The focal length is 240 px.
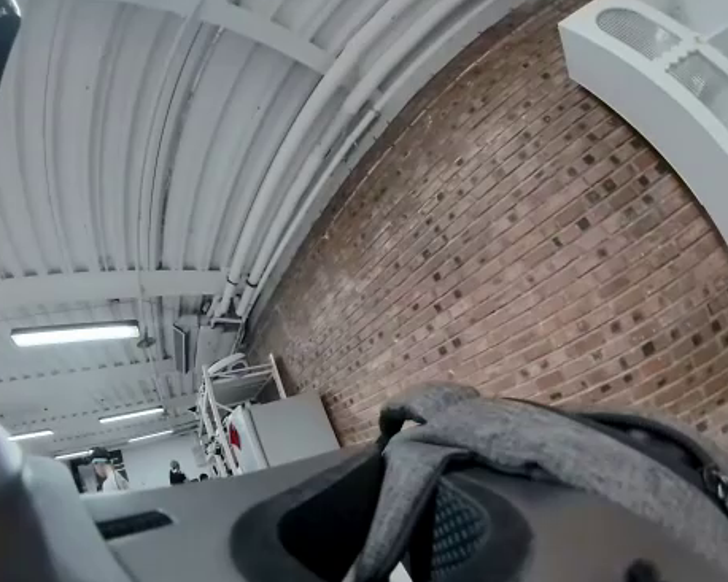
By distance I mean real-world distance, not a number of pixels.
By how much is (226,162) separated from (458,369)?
74.02 inches

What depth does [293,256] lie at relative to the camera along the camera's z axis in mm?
1990

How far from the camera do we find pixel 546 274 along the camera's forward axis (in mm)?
720

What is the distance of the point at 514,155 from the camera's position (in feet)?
2.651

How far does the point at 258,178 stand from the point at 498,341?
1858 mm

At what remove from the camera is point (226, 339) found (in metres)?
2.664

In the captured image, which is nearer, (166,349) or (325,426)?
(325,426)

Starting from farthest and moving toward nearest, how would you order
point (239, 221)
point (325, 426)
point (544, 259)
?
point (239, 221)
point (325, 426)
point (544, 259)

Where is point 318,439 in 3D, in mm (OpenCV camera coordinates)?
(-312, 946, 1363)

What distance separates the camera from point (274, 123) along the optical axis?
1397mm

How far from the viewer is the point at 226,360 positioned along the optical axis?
1.898 m

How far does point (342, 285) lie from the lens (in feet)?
4.960

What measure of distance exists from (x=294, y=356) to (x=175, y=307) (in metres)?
1.603

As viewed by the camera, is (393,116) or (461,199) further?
(393,116)

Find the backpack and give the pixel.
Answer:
(607, 471)

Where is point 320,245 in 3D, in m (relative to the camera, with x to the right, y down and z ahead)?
(-0.308, -0.321, 1.705)

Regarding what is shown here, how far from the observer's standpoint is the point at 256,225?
1.507 meters

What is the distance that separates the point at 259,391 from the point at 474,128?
2818mm
